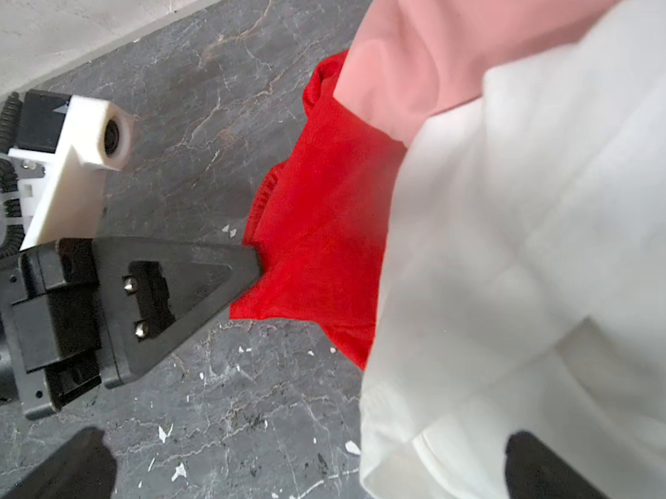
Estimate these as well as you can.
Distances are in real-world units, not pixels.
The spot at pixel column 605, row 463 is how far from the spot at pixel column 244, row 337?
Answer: 19.1 cm
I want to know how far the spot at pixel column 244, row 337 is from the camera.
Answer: 25.5 cm
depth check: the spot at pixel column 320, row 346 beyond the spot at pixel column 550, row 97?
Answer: yes
